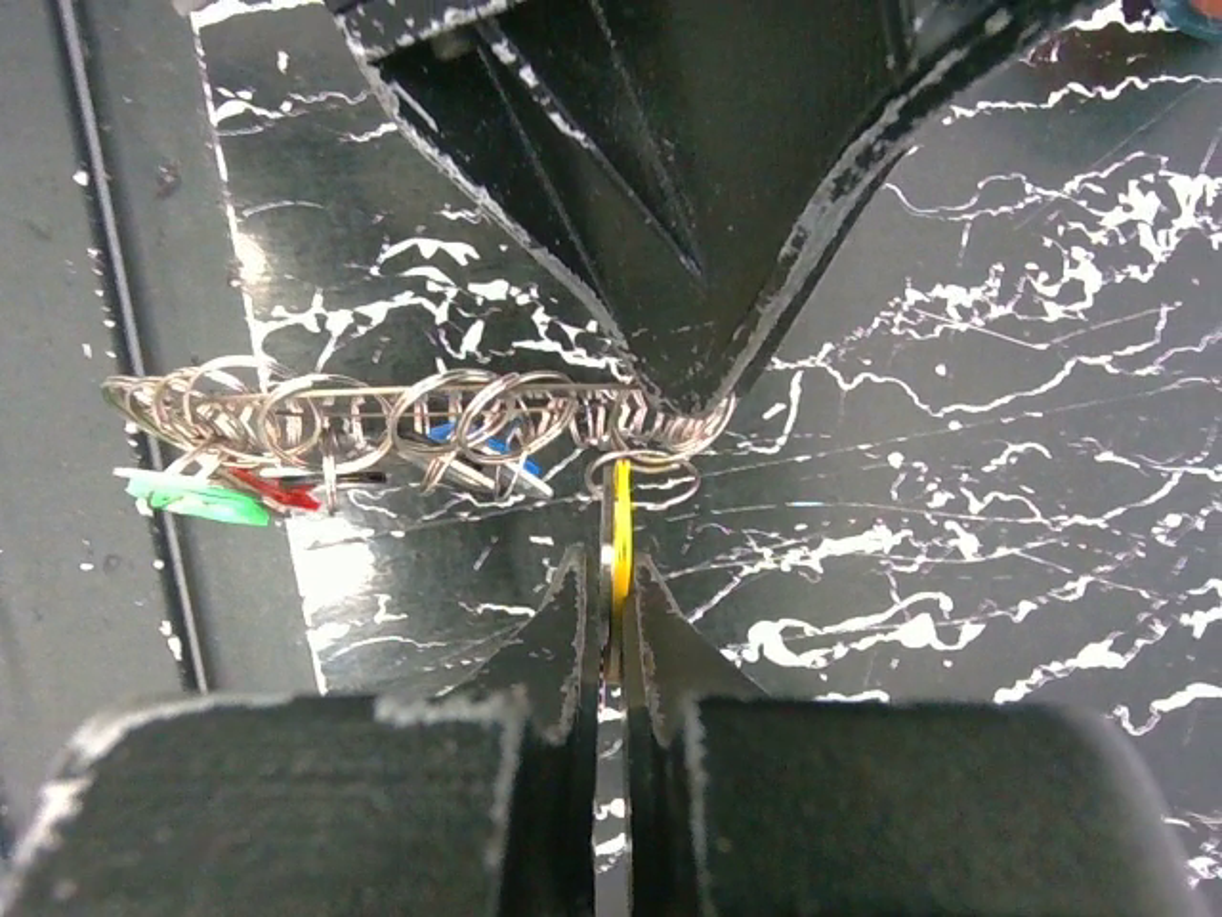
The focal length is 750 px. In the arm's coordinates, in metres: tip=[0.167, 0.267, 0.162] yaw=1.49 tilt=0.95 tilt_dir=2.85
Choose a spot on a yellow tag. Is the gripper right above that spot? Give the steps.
Yellow tag: at (617, 577)
Where the gripper would land: (509, 537)
Error right in the image: about -0.006 m, ignoring height (the point only appears right of the landing spot because of the viewpoint)
Error up in the image: about 0.001 m
Image right, in the arm's axes = (cos(yaw), sin(yaw)) = (cos(1.49), sin(1.49)) = (0.081, 0.997)
Image up, in the arm's axes = (-sin(yaw), cos(yaw)) = (-0.997, 0.081)
Move = error right * image right + error up * image up = -0.006 * (0.081, 0.997) + 0.001 * (-0.997, 0.081) = (-0.001, -0.006) m
Target = tip + move = (0.167, 0.267) + (-0.001, -0.006) = (0.166, 0.261) m
Length of the move = sqrt((-0.001)^2 + (-0.006)^2) = 0.006 m
Lined up (within 0.02 m)? 0.006 < 0.02, so yes
